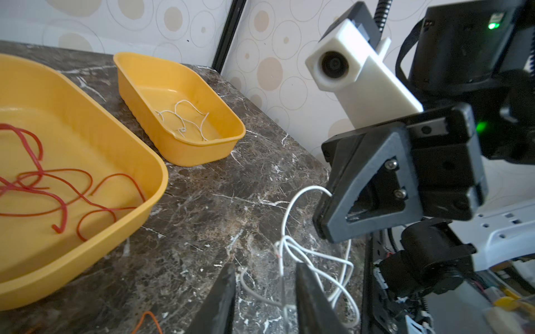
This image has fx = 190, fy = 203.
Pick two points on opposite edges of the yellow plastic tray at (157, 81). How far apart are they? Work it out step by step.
Actual span ≈ 24.8 cm
Edge pixels: (122, 52), (221, 158)
Span in the image = sqrt((221 - 122)^2 + (158 - 52)^2) = 145 px
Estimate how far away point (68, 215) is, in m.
0.193
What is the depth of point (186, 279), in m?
0.211
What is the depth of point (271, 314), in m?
0.232
